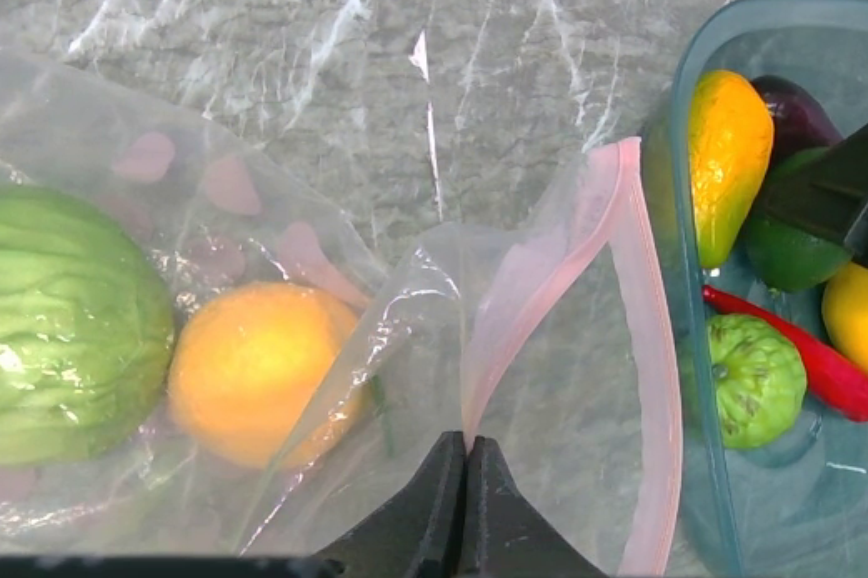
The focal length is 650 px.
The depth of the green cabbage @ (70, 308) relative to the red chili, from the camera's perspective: closer.
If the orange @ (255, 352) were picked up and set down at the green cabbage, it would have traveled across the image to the left.
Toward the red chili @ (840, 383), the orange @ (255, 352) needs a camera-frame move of 30.8 cm right, 1.5 cm down and 16.4 cm forward.
